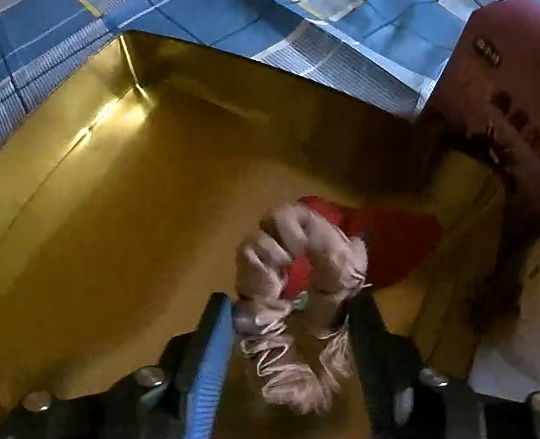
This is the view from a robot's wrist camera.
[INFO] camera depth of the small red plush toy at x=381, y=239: 0.186 metres
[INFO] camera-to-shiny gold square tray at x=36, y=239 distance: 0.224 metres
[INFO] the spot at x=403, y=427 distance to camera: 0.073 metres
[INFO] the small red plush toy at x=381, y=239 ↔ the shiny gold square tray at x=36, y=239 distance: 0.215 metres
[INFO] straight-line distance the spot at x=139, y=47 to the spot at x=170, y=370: 0.242 metres
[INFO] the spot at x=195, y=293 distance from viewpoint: 0.209 metres
